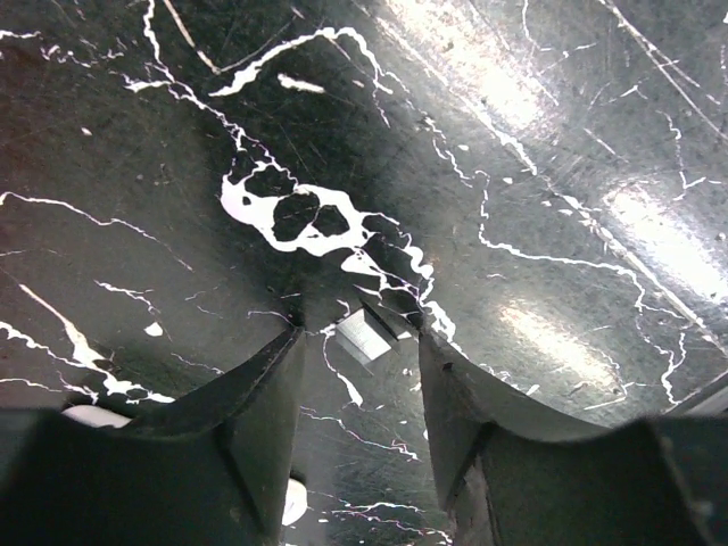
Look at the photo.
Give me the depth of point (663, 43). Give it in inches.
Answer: about 4.3 inches
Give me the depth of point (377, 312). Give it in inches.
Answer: about 5.8 inches
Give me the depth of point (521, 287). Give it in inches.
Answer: about 5.8 inches
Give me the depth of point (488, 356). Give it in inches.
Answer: about 6.5 inches
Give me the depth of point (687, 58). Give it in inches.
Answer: about 4.4 inches
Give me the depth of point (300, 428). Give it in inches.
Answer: about 7.0 inches
